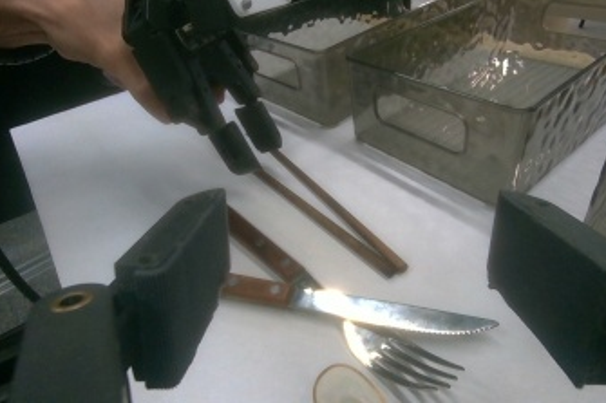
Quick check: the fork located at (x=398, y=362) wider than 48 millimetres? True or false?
False.
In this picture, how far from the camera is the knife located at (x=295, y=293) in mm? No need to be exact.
223 millimetres.
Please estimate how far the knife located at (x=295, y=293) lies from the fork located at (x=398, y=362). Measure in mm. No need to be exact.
66 millimetres.
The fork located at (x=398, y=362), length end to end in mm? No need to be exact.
56 millimetres.
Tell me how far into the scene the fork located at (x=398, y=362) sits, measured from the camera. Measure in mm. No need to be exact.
192 millimetres.
